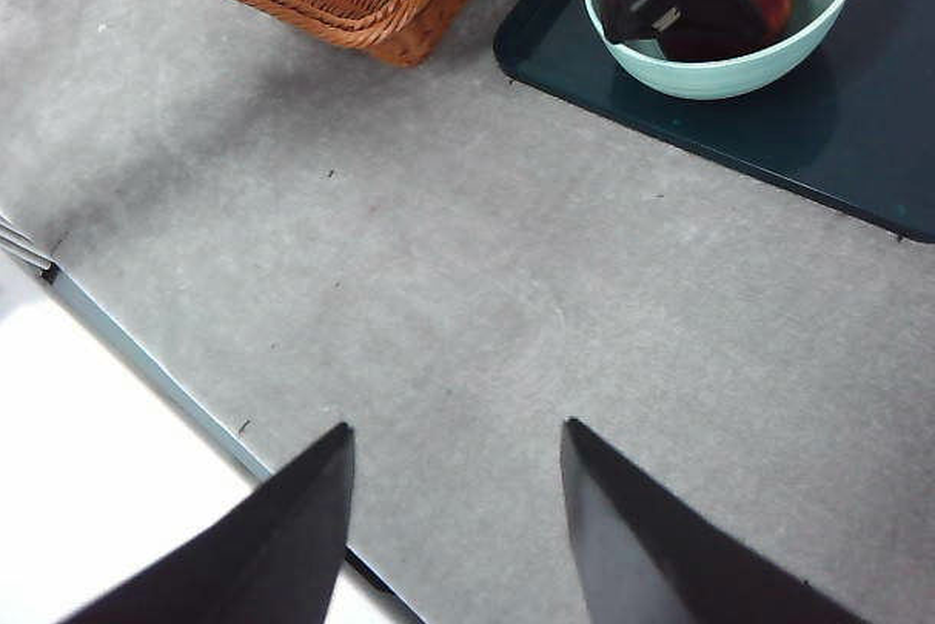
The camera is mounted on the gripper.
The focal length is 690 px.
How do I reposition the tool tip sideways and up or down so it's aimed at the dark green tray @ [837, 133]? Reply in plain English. Slide 17.8 centimetres to the right and 1.7 centimetres up.
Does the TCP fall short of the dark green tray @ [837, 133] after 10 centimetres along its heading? yes
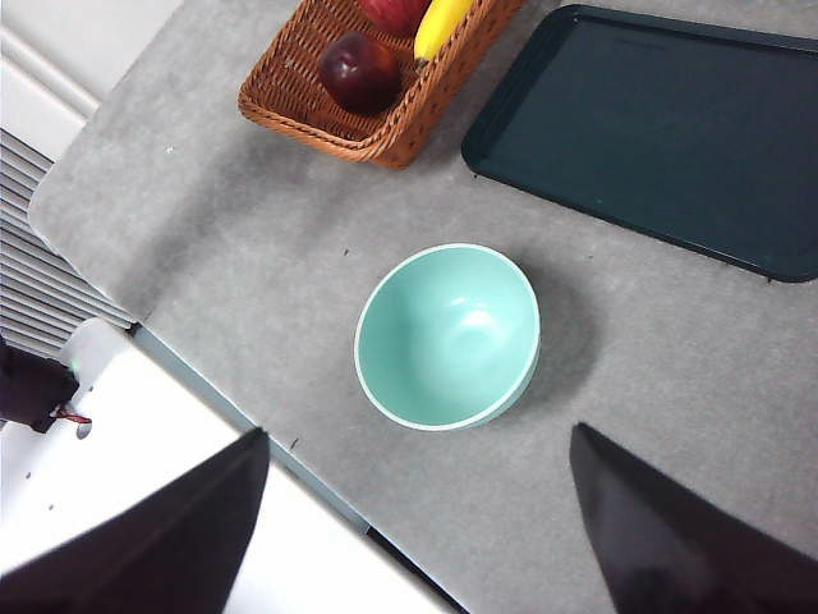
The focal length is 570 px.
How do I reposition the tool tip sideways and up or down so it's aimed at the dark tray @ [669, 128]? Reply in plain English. Slide 17.0 centimetres to the right and 4.1 centimetres up.
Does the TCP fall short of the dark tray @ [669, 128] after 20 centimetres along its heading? yes
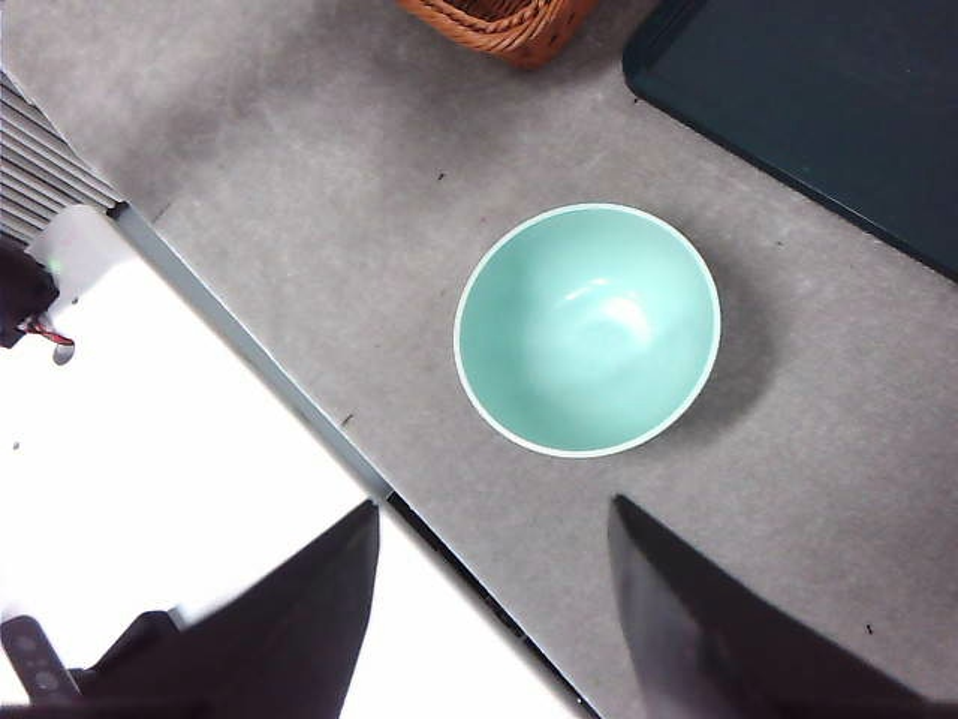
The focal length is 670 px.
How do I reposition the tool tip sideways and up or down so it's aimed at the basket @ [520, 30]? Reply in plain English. Slide 1.5 centimetres to the right and 10.3 centimetres up.
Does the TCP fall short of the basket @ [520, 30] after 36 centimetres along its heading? no
